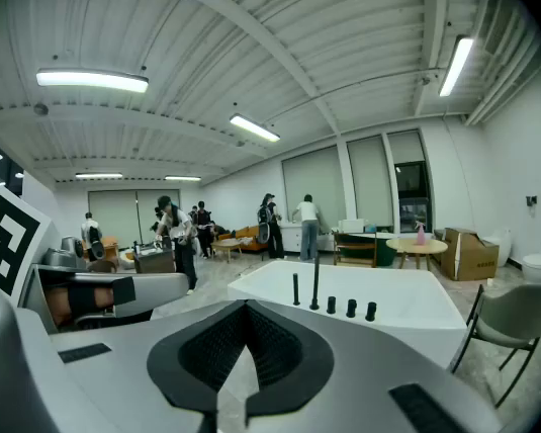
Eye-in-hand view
[request] What distance separates pixel (193, 287) from pixel (318, 208)?
[1] 75 cm [2] 309 cm [3] 152 cm
[reply] [2] 309 cm
[request] Depth reading at pixel (318, 208)?
[1] 363 cm [2] 748 cm [3] 176 cm [4] 85 cm
[reply] [1] 363 cm
[request] How much deeper does pixel (321, 131) sit in the image than pixel (193, 287)?
[1] 52 cm [2] 109 cm [3] 230 cm
[reply] [2] 109 cm
[request] Give me the depth of pixel (165, 183).
[1] 1361 cm [2] 649 cm [3] 940 cm [4] 448 cm
[reply] [4] 448 cm
[request] Which one is closer to the lens, pixel (220, 286) or pixel (370, 184), in this image?
[1] pixel (220, 286) [2] pixel (370, 184)
[reply] [1] pixel (220, 286)
[request] Would you say pixel (171, 103) sits under 70 cm away from the camera?
[1] No [2] Yes
[reply] [1] No
[request] Work out how far pixel (171, 103) is from pixel (220, 286).
[1] 198 cm [2] 397 cm [3] 280 cm [4] 562 cm
[reply] [3] 280 cm
